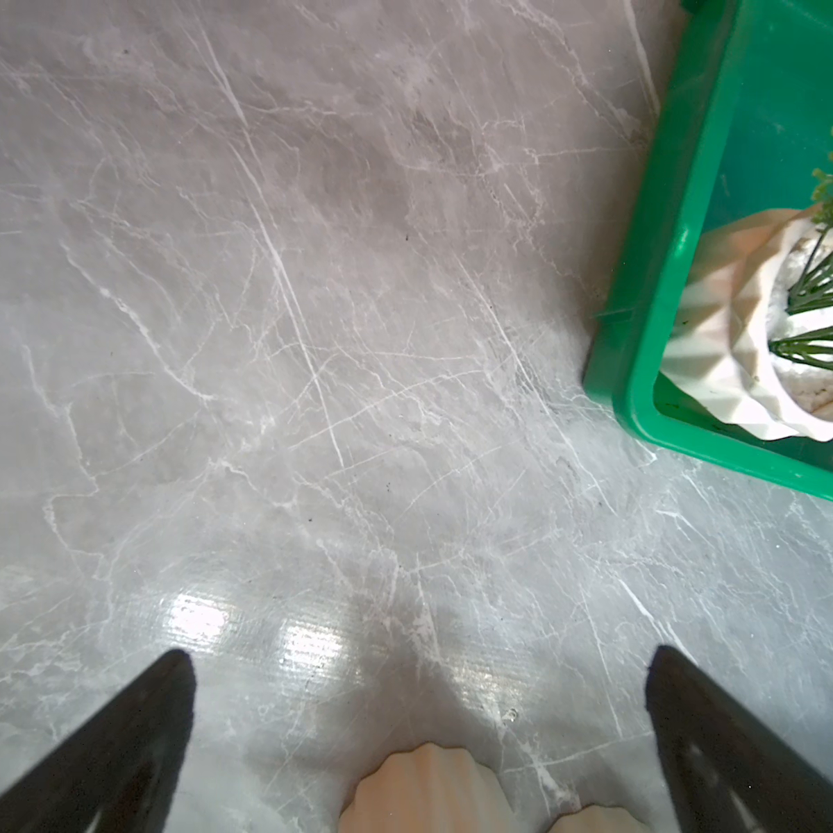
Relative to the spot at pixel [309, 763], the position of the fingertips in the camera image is higher.
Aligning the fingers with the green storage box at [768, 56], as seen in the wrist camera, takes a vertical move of 13 centimeters up.
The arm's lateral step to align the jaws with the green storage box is 18 centimeters to the right.
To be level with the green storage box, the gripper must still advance 24 centimeters.
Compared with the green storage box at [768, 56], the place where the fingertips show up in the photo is lower.
